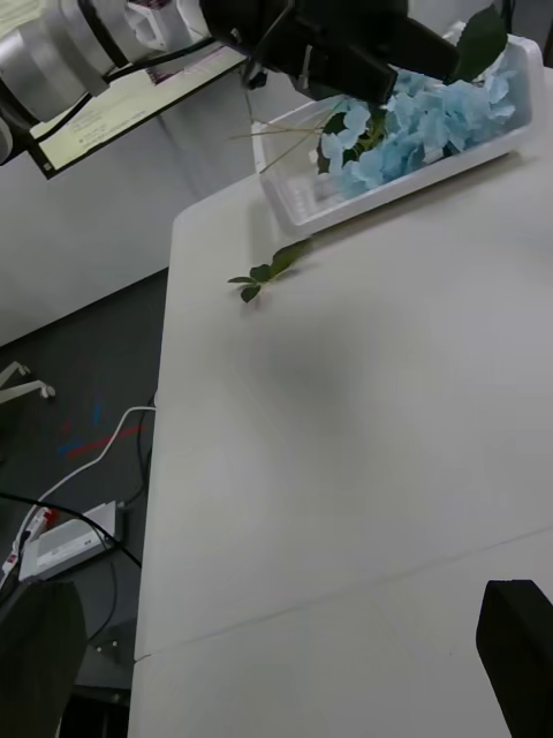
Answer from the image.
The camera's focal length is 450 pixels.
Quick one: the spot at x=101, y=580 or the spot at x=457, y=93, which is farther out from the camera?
the spot at x=101, y=580

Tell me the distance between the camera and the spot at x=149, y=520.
about 43.0 cm

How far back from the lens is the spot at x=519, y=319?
about 41.6 cm

